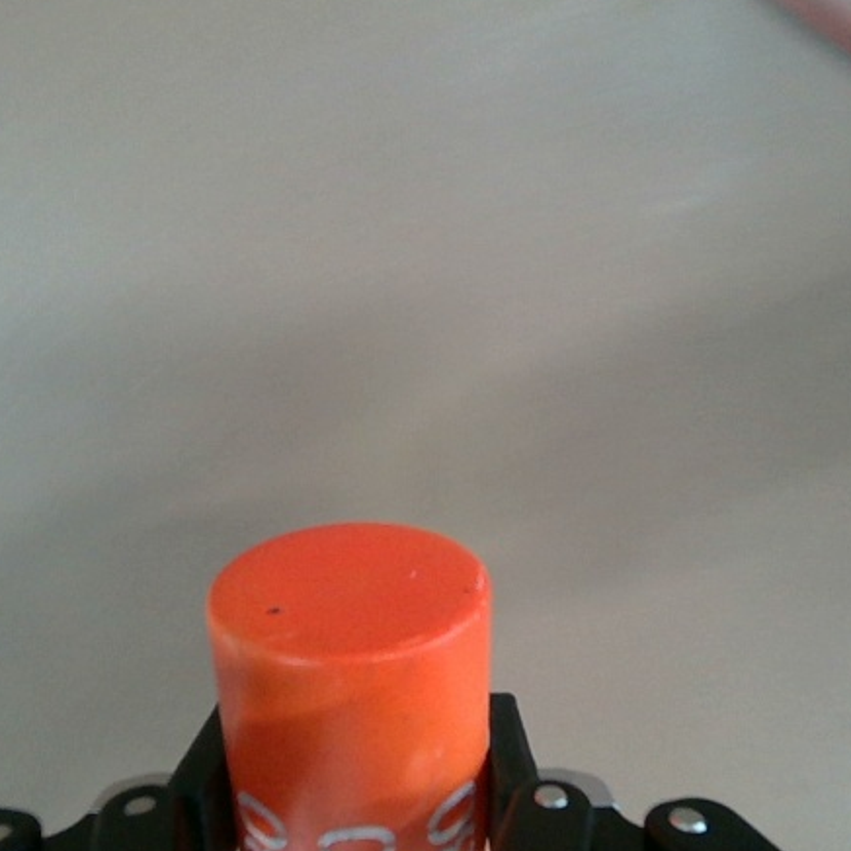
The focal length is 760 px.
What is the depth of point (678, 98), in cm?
20.4
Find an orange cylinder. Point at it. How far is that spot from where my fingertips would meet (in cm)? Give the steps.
Where the fingertips would meet: at (368, 733), depth: about 16.4 cm
Orange cylinder: at (352, 629), depth: about 11.2 cm
Ahead = object depth - fingertip depth = 11.2 - 16.4 = -5.2 cm
Right of the fingertips: about 0.1 cm
Down from the fingertips: about -3.5 cm
Distance = sqrt(ahead^2 + right^2 + down^2) = sqrt((-5.2)^2 + 0.1^2 + (-3.5)^2) = 6.3 cm
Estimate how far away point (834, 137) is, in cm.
20.9
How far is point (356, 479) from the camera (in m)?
0.236
